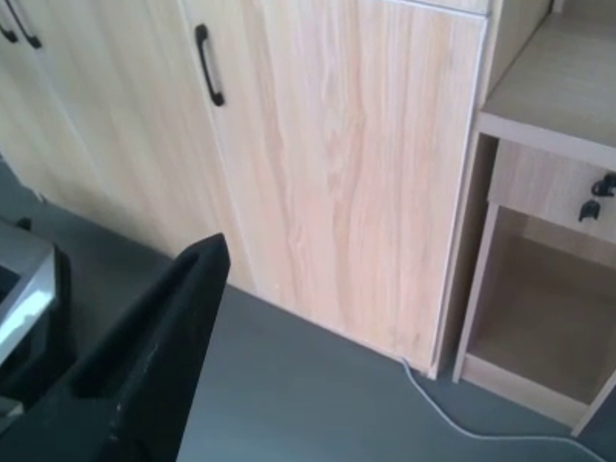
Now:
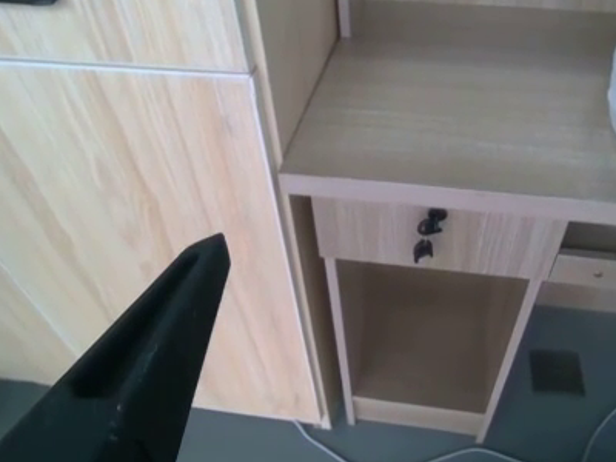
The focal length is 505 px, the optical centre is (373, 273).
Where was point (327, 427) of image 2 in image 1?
[432, 377]
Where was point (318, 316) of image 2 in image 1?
[462, 262]
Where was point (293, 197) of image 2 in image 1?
[483, 137]
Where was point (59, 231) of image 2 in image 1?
[275, 132]
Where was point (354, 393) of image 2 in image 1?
[468, 350]
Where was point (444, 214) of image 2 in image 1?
out of view
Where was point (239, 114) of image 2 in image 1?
[464, 51]
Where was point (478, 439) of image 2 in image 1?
[573, 432]
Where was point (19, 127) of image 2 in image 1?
[280, 34]
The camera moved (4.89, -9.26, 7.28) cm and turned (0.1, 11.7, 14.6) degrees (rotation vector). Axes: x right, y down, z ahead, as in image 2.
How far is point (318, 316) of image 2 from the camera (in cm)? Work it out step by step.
Match in image 1: (462, 262)
Lens distortion: small
Without the rotation = (462, 262) rotated by (-0.1, -11.7, -14.6) degrees = (354, 254)
Parallax in y = 254 - 316 = -62 px
Pixels from centre = 254 - 273 = -19 px
Depth = (focal length * move down - pixels from centre * move ahead) / parallax = (505 * (-9.26) - (-19) * 7.28) / (-62) = (-4676.3 - (-138.32)) / (-62) = -4537.98 / (-62) = 73.2 cm
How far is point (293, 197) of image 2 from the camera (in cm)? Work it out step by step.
Match in image 1: (483, 137)
Lens distortion: small
Without the rotation = (483, 137) rotated by (-0.1, -11.7, -14.6) degrees = (342, 130)
Parallax in y = 130 - 197 = -67 px
Pixels from centre = 130 - 273 = -143 px
Depth = (focal length * move down - pixels from centre * move ahead) / parallax = (505 * (-9.26) - (-143) * 7.28) / (-67) = (-4676.3 - (-1041.04)) / (-67) = -3635.26 / (-67) = 54.3 cm
